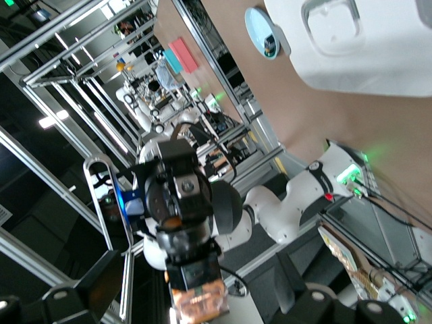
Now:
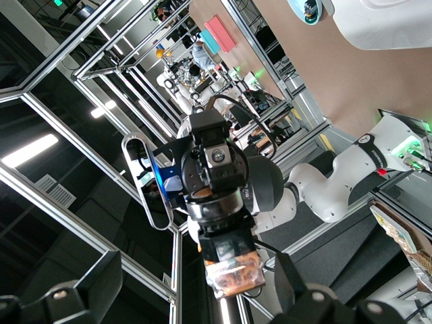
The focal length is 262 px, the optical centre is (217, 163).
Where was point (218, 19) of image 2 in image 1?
[182, 41]
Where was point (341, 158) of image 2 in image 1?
[293, 183]
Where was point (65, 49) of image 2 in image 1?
[15, 54]
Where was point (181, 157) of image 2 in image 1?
[145, 181]
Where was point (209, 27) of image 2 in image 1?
[173, 47]
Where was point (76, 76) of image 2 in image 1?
[25, 82]
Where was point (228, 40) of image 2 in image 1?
[191, 62]
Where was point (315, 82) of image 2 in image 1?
[271, 109]
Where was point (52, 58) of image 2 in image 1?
[0, 62]
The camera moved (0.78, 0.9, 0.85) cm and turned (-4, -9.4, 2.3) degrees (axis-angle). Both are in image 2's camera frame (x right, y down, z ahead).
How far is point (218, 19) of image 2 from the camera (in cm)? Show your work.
Same point in image 1: (182, 41)
Lens distortion: small
Without the rotation = (182, 41) rotated by (4, 9.4, -2.3) degrees = (219, 20)
Disparity in x = 219 - 218 = 1 px, too small to triangulate
Estimated depth ≈ 236.3 cm
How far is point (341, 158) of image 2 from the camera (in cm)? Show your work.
Same point in image 1: (293, 183)
Lens distortion: small
Without the rotation = (293, 183) rotated by (4, 9.4, -2.3) degrees = (343, 161)
Disparity in y = 161 - 158 = 3 px, too small to triangulate
Estimated depth ≈ 87.4 cm
